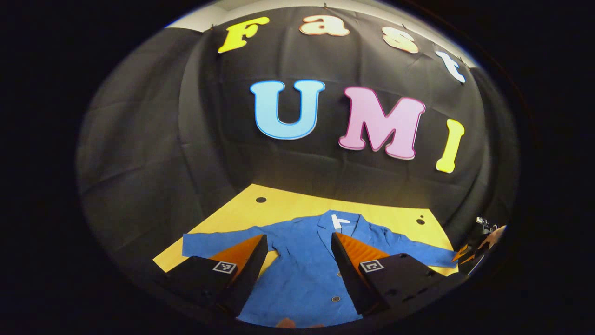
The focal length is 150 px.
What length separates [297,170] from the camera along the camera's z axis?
74.9 centimetres

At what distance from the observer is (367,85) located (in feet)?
1.518

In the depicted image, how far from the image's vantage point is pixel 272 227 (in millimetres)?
529

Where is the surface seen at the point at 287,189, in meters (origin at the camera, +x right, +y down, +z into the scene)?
(-0.057, 0.104, 0.815)

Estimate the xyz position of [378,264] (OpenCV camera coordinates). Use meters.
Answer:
(0.051, 0.065, 0.066)

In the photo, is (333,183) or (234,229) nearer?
(234,229)

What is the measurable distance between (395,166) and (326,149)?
35.1cm

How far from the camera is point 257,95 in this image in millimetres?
595

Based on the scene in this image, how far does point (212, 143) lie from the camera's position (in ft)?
2.506

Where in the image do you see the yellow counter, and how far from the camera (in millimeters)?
[241, 211], 618 millimeters

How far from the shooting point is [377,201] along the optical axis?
70.4 centimetres

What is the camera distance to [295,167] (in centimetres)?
74.0

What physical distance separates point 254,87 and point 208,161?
544 millimetres

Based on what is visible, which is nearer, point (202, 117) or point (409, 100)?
point (409, 100)

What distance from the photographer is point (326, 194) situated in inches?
29.96

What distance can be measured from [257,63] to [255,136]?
1.432ft

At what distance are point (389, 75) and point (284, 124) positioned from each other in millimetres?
553
